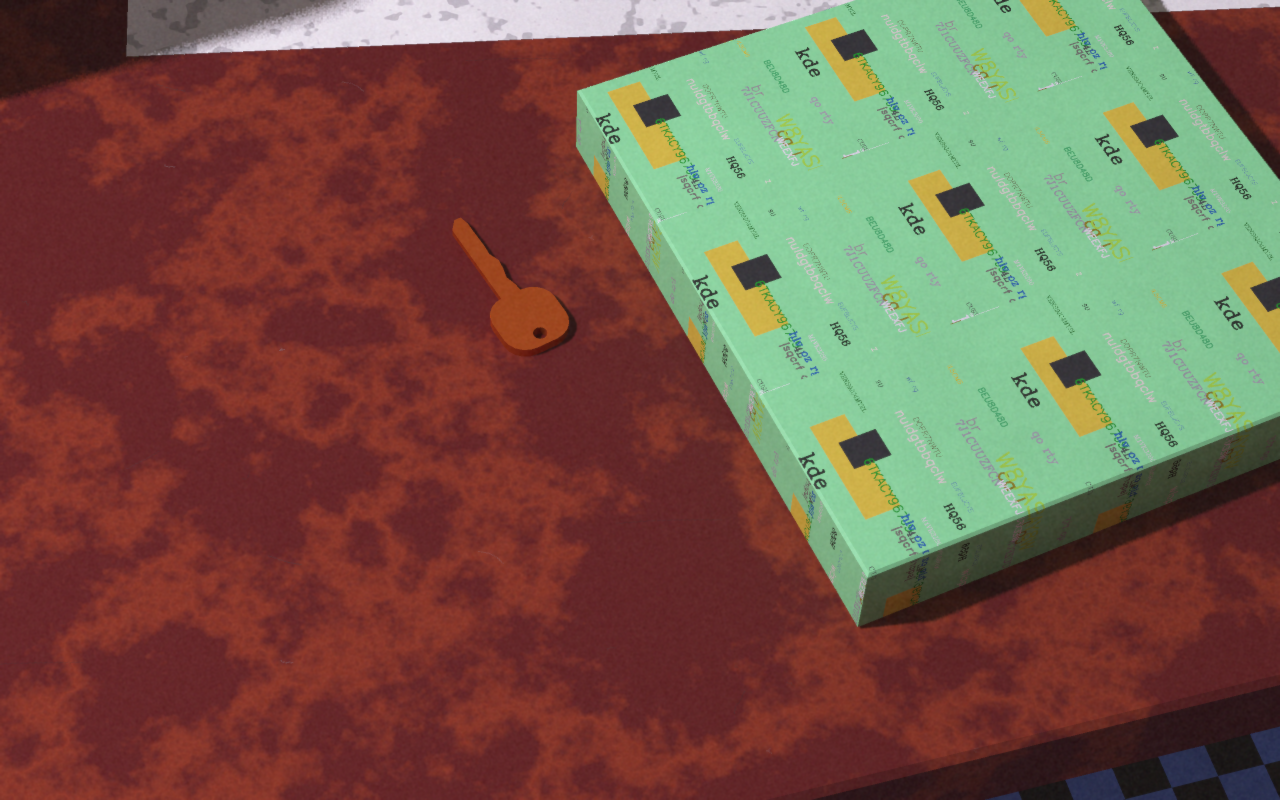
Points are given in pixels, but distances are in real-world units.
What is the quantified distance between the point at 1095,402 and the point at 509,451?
6.19 inches

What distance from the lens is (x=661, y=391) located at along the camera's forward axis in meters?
0.730

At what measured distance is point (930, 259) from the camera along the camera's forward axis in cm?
72.7

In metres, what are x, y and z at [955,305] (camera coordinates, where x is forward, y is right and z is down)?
(0.718, 0.085, -0.026)

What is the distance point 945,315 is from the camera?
0.716 metres

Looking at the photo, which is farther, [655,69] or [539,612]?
[655,69]

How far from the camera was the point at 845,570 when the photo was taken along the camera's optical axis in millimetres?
682

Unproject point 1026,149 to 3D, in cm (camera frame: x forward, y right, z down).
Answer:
(75.1, 10.9, -7.1)

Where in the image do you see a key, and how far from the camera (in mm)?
(515,303), 742 mm

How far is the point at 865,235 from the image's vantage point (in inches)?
28.77

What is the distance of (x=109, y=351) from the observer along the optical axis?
73.2cm

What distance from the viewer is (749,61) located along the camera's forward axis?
2.515 feet

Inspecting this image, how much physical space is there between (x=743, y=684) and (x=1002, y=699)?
6.6cm

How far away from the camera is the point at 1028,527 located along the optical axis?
27.03 inches

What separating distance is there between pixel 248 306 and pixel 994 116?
8.60 inches

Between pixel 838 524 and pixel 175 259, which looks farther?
pixel 175 259

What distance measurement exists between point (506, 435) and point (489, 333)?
0.035 m
